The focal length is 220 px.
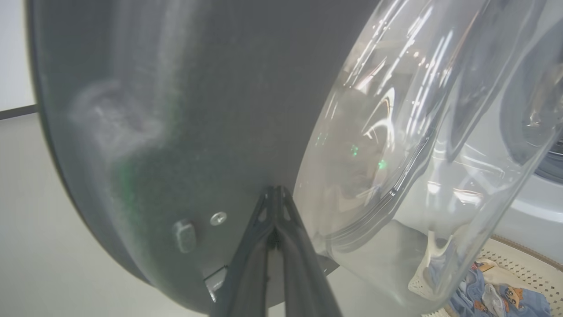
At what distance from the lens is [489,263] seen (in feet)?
1.54

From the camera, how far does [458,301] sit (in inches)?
16.96

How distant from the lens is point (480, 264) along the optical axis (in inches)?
18.62

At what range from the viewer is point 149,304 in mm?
449
